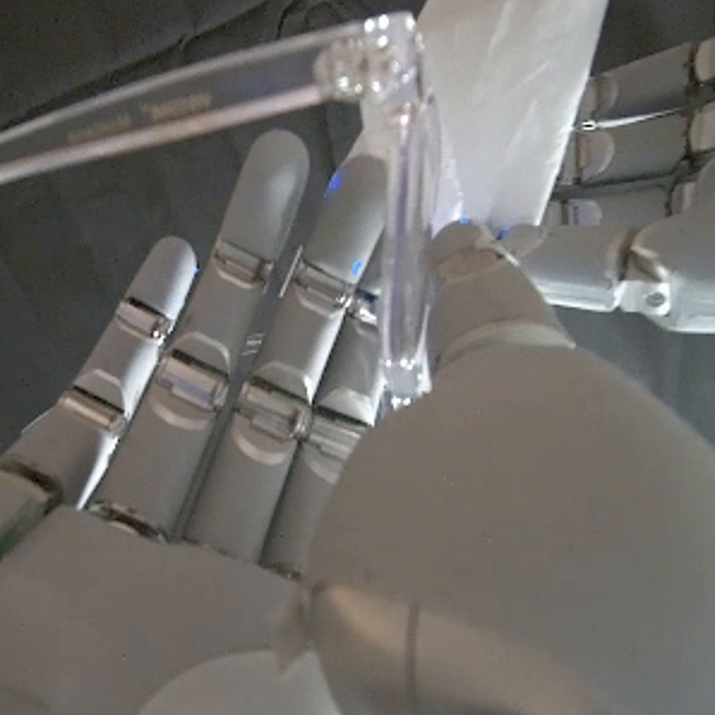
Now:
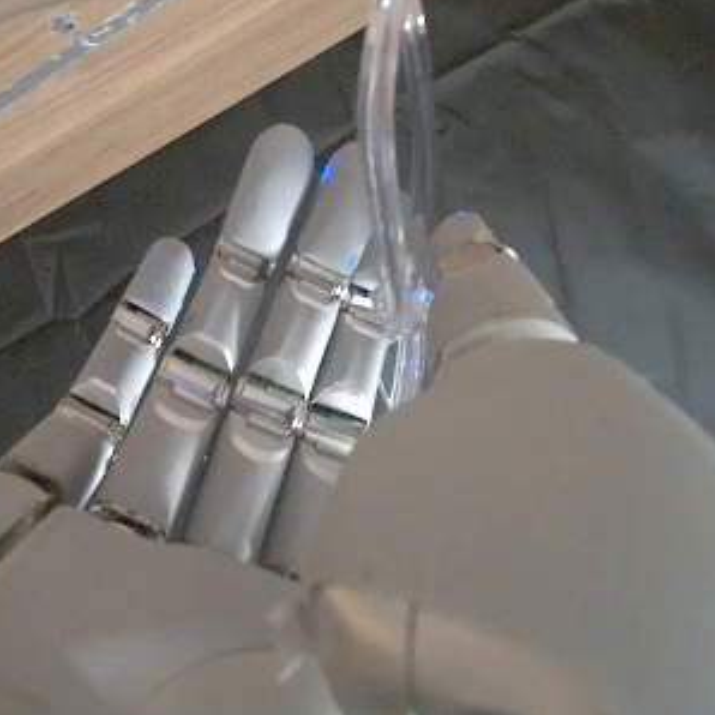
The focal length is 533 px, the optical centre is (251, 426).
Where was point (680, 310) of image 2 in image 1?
hidden
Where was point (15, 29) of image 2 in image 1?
out of view
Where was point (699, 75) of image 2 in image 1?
hidden
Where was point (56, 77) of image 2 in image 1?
out of view
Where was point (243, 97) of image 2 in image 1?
out of view
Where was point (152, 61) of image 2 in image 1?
out of view
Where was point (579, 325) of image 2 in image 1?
hidden
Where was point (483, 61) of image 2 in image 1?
out of view
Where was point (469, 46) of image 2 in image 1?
out of view
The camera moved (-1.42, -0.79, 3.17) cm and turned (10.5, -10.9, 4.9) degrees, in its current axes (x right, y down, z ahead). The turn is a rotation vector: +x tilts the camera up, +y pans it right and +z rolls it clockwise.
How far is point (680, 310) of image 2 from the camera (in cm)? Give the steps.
Same point in image 1: hidden, so can't triangulate
Depth ≈ 54.0 cm
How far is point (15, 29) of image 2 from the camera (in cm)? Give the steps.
Same point in image 1: out of view, so can't triangulate
Depth ≈ 24.8 cm
